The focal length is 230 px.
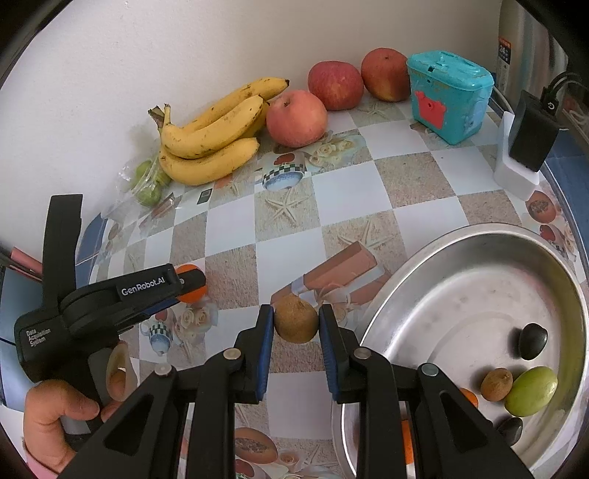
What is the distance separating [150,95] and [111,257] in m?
0.315

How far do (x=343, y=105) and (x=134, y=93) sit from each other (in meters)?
0.359

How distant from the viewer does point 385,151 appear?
20.7 centimetres

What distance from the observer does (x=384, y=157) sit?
0.205 metres

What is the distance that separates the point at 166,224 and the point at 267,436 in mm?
300

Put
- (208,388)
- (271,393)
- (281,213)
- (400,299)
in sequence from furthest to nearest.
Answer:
(281,213), (271,393), (400,299), (208,388)

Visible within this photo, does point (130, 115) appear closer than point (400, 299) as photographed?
No

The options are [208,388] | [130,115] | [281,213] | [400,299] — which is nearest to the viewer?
[208,388]

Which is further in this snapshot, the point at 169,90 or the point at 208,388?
the point at 169,90

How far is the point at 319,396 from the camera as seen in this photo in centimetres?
15.2

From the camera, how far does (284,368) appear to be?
171 millimetres

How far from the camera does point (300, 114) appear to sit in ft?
0.678

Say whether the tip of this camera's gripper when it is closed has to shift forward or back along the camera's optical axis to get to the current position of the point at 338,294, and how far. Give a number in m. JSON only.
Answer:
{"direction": "forward", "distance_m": 0.048}

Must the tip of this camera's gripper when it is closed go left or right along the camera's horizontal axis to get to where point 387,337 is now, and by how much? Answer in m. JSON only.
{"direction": "right", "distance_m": 0.065}

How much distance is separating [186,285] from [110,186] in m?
0.489

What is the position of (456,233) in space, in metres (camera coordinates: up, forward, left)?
(0.014, 0.127, -0.113)

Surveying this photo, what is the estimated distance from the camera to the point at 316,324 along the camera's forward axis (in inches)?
4.70

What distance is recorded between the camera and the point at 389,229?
17.9cm

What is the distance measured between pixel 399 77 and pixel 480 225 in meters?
0.211

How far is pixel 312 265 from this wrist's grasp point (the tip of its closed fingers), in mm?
72

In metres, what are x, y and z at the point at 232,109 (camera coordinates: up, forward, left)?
(0.193, 0.251, 0.082)

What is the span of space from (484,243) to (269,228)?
0.637 feet

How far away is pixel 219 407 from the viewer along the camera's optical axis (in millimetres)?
53

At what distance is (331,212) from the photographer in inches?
8.07

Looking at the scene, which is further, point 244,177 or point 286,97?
point 244,177

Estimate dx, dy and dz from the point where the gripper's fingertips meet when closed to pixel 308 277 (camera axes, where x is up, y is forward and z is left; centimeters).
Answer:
(1.6, 6.2, -1.2)

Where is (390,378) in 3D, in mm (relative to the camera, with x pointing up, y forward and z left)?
(-43, 64, -33)
